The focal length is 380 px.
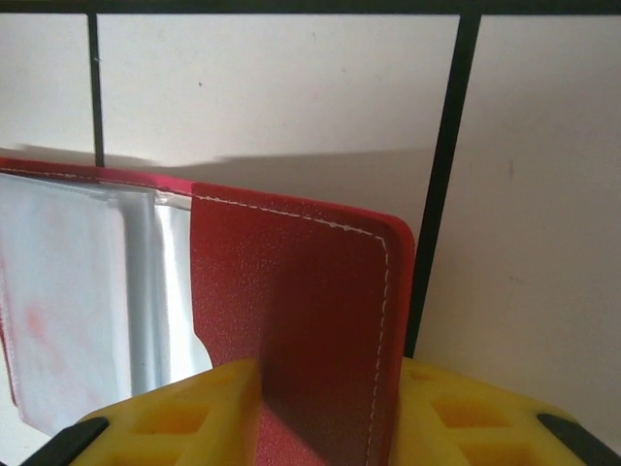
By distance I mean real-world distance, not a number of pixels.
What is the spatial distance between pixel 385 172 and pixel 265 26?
1.73 inches

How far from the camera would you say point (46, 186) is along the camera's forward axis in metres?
0.113

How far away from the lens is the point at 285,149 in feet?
0.306

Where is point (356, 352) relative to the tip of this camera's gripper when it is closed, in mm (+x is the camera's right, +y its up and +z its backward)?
(8, 10, 13)

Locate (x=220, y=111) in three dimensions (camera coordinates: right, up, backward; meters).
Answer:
(-0.023, 0.032, -0.098)

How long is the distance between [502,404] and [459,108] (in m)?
0.056

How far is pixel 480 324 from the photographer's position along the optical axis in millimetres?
85

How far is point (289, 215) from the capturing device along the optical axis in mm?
83

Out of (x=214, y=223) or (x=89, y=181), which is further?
(x=89, y=181)

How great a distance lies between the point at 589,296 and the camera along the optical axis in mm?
76

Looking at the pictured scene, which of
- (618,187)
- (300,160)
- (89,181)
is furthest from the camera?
(89,181)

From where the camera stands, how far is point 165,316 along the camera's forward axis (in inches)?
4.35

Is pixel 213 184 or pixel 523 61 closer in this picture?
pixel 523 61

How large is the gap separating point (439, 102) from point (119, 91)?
87 millimetres

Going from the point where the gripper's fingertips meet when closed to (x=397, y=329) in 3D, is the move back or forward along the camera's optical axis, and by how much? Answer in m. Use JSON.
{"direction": "back", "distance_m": 0.017}

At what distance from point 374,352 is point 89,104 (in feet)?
0.352

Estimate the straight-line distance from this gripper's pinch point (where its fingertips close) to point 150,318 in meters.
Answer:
0.053

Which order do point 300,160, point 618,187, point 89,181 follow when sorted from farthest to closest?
point 89,181 > point 300,160 > point 618,187

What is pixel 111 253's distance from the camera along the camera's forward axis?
0.107m

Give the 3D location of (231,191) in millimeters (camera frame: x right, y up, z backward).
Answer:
(-19, 11, -92)

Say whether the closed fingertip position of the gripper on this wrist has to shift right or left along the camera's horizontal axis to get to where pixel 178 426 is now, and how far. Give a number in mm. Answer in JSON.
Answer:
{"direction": "left", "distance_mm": 27}

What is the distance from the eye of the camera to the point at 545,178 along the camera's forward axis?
0.074m

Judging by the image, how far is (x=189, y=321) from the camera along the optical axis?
106 millimetres

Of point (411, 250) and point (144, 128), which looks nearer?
point (411, 250)

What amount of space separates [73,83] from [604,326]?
0.493ft

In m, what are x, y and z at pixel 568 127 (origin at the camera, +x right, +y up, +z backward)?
(0.048, 0.021, -0.071)

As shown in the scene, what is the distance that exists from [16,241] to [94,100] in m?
0.054
